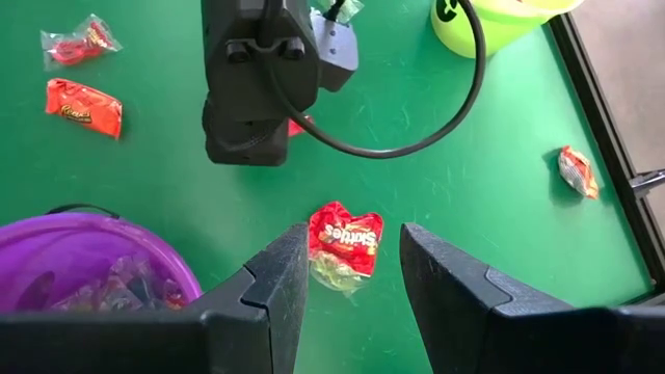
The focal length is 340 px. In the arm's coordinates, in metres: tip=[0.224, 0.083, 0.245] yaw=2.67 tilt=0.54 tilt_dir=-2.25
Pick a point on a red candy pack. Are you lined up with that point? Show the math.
Red candy pack: pixel (345, 235)
Spot straight below the gripper: (309, 241)
Offset right in the image ≈ 0.037 m
Offset up in the image ≈ 0.007 m
Image right, in the arm's axes = (cos(yaw), sin(yaw)) = (cos(2.67), sin(2.67)) = (-0.891, 0.454)
Image up, in the arm's axes = (-sin(yaw), cos(yaw)) = (-0.454, -0.891)
Move = offset right * image right + offset up * image up = 0.037 * (-0.891, 0.454) + 0.007 * (-0.454, -0.891) = (-0.036, 0.011) m
Target = tip + move = (0.224, 0.083) + (-0.036, 0.011) = (0.188, 0.094) m
Length of the move = sqrt((-0.036)^2 + 0.011^2) = 0.038 m
Lined up (within 0.02 m)? 0.038 >= 0.02, so no
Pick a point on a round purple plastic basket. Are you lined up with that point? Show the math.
Round purple plastic basket: pixel (63, 247)
Spot straight below the gripper: (309, 241)
Offset right in the image ≈ -0.185 m
Offset up in the image ≈ -0.005 m
Image right, in the arm's axes = (cos(yaw), sin(yaw)) = (cos(2.67), sin(2.67)) = (-0.891, 0.454)
Image up, in the arm's axes = (-sin(yaw), cos(yaw)) = (-0.454, -0.891)
Move = offset right * image right + offset up * image up = -0.185 * (-0.891, 0.454) + (-0.005) * (-0.454, -0.891) = (0.167, -0.080) m
Target = tip + move = (0.224, 0.083) + (0.167, -0.080) = (0.391, 0.003) m
Length of the move = sqrt(0.167^2 + (-0.080)^2) = 0.185 m
Lined up (within 0.02 m)? 0.185 >= 0.02, so no
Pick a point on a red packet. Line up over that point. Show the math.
Red packet: pixel (79, 103)
Spot straight below the gripper: (309, 241)
Offset right in the image ≈ -0.230 m
Offset up in the image ≈ 0.133 m
Image right, in the arm's axes = (cos(yaw), sin(yaw)) = (cos(2.67), sin(2.67)) = (-0.891, 0.454)
Image up, in the arm's axes = (-sin(yaw), cos(yaw)) = (-0.454, -0.891)
Move = offset right * image right + offset up * image up = -0.230 * (-0.891, 0.454) + 0.133 * (-0.454, -0.891) = (0.145, -0.223) m
Target = tip + move = (0.224, 0.083) + (0.145, -0.223) = (0.369, -0.140) m
Length of the move = sqrt(0.145^2 + (-0.223)^2) = 0.266 m
Lined up before moving (within 0.02 m)? 0.266 >= 0.02, so no
